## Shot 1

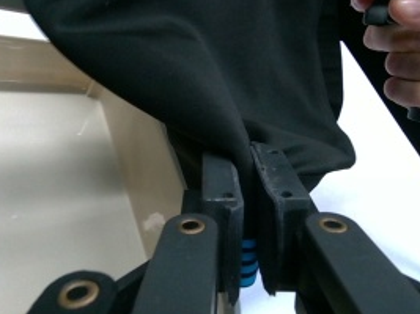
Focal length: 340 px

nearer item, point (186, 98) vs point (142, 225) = Point (186, 98).
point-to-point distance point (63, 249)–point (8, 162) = 82 millimetres.
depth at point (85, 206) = 285 millimetres.
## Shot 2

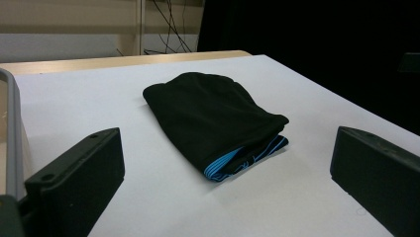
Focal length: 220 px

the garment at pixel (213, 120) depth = 320 millimetres.
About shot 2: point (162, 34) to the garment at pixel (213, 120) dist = 1638 millimetres.
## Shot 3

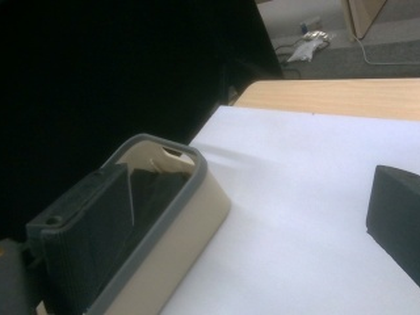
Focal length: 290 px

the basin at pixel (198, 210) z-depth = 327 millimetres.
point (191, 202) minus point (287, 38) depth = -1674 millimetres.
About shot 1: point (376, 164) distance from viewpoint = 579 millimetres.
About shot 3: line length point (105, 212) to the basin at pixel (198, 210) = 254 millimetres.
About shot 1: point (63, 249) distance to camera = 261 millimetres.
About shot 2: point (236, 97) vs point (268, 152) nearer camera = Point (268, 152).
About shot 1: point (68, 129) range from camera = 311 millimetres.
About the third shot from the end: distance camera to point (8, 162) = 270 millimetres.
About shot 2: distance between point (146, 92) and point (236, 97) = 150 millimetres.
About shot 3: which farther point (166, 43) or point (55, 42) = Point (166, 43).
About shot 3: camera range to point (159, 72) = 1250 millimetres.
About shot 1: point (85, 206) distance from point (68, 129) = 76 millimetres.
